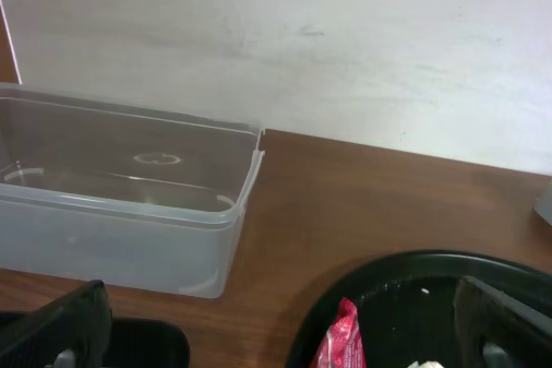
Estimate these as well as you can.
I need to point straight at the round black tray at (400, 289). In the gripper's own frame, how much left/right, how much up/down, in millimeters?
108 to the right, then 171 down

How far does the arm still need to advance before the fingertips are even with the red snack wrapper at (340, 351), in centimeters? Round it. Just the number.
9

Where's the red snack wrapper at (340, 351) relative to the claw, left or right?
right

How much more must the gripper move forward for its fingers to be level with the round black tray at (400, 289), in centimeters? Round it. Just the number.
18

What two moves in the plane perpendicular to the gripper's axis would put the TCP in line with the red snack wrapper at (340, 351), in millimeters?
37 to the right, then 135 down

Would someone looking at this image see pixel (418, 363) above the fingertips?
no

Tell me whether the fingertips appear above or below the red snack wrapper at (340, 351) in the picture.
above

